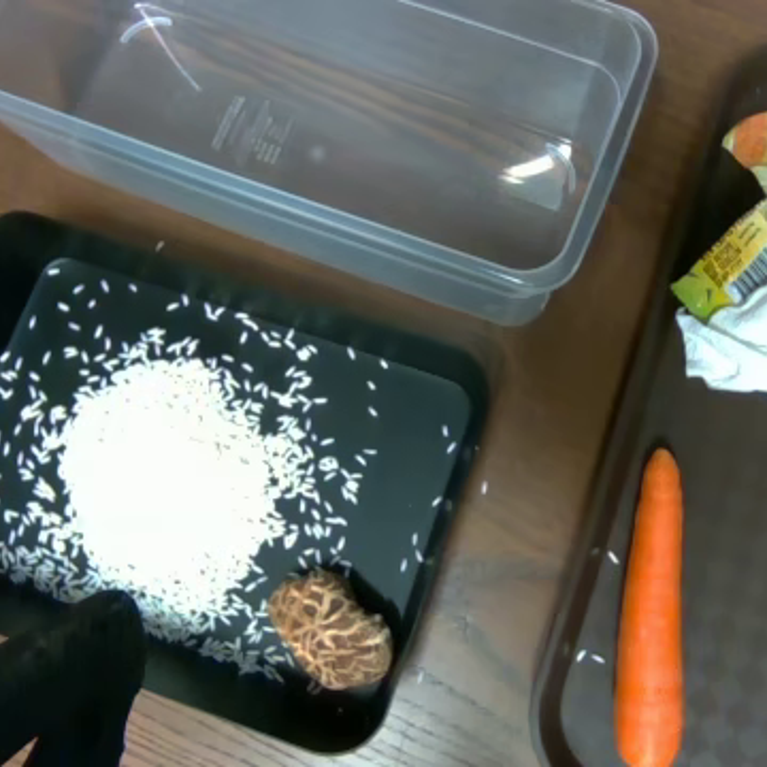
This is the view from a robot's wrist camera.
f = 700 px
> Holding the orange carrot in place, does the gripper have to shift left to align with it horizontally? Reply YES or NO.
NO
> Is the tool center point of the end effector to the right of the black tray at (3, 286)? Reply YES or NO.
YES
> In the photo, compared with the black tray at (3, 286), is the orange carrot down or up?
down
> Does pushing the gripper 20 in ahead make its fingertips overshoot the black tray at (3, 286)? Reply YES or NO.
YES
